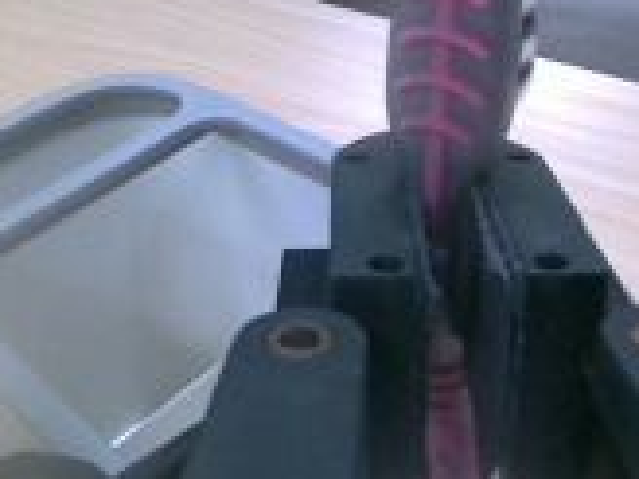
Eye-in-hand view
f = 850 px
What is the depth value of the grey brush at (465, 21)? -> 9.0 centimeters
Say which is nearer to the lens: the surface at (411, 169) or the surface at (270, 368). -> the surface at (270, 368)
distance from the grey brush at (465, 21) to the surface at (411, 169)? -> 1.8 centimeters
distance camera the surface at (192, 375) -> 25.4 centimeters
So how far is the surface at (25, 72) from the surface at (586, 449)? -> 44.2 centimeters
How far is the surface at (192, 375) from the surface at (270, 368)? -> 19.1 centimeters
